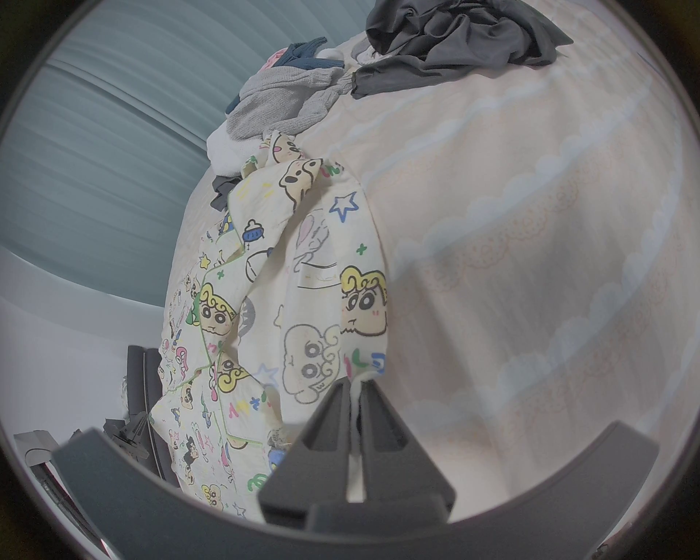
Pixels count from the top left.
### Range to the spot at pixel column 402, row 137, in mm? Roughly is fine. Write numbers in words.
One hundred thirty-three millimetres

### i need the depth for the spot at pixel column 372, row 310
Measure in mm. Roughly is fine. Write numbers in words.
Ninety-seven millimetres

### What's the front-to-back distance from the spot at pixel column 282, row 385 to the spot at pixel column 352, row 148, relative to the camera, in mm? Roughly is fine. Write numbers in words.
Fifty-four millimetres

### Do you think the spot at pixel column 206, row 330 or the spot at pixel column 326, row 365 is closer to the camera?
The spot at pixel column 326, row 365

